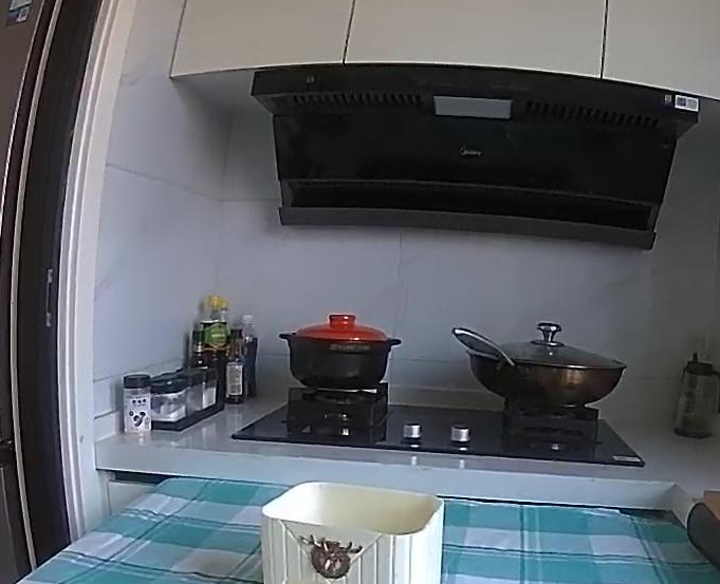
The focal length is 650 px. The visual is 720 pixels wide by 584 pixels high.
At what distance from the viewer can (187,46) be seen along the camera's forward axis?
1342 mm

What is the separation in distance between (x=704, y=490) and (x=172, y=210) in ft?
4.030

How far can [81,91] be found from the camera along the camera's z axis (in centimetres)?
108.2

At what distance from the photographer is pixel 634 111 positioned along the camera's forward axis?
118.1 cm

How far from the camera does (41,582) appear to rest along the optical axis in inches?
26.31

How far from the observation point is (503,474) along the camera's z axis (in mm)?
996

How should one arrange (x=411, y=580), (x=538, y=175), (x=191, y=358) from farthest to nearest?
(x=191, y=358), (x=538, y=175), (x=411, y=580)

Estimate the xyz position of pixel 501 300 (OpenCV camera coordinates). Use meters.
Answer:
(0.347, 0.019, 1.585)

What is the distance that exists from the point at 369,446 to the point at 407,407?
15.70 inches

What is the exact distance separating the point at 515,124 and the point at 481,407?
69.2cm

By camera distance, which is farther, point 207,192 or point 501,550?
point 207,192

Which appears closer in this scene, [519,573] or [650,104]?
[519,573]

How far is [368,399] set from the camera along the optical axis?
4.387 feet

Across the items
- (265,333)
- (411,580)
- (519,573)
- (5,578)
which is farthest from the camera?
(265,333)

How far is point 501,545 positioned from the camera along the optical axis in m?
0.818

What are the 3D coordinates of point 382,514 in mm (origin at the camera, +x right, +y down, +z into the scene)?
(20, 235, 662)

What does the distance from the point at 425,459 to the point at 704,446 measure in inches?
25.70

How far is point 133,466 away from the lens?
1129 millimetres

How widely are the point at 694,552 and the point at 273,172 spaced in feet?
4.436

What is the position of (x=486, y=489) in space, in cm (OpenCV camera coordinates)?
(20.3, 31.9, 100.1)

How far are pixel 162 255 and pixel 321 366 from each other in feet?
1.482

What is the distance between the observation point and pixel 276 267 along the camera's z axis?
5.560ft

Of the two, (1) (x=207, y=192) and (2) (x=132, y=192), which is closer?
(2) (x=132, y=192)
